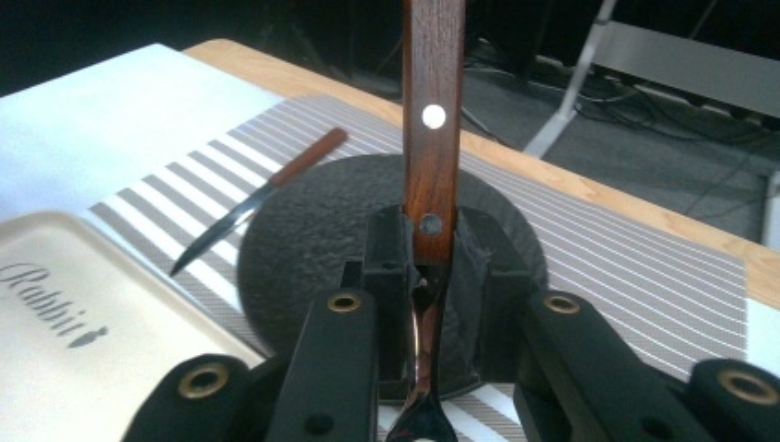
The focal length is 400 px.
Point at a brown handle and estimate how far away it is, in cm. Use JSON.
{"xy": [436, 76], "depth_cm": 8.2}
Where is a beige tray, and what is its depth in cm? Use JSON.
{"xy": [102, 326], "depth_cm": 24.6}
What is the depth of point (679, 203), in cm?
130.6
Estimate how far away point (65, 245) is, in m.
0.288
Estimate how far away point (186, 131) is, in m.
0.397
